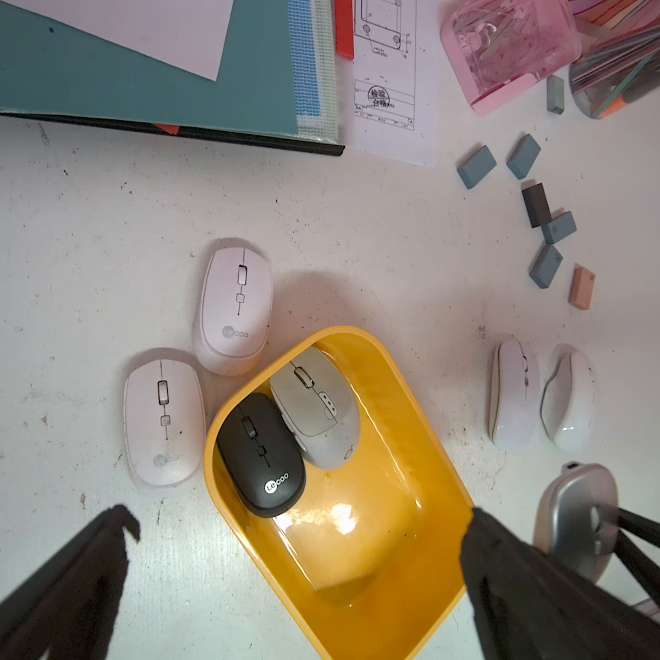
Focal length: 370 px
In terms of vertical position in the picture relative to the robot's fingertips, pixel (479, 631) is further down.
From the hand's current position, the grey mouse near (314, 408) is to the right.
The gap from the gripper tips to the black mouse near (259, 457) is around 20.9 centimetres.
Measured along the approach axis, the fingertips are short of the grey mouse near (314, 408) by 17.2 centimetres.
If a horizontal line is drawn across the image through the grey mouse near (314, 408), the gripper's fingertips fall below it.
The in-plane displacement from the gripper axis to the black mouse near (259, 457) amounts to 2.6 centimetres to the left and 13.5 centimetres down.
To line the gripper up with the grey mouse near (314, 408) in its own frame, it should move 1.8 centimetres to the right and 10.0 centimetres down.
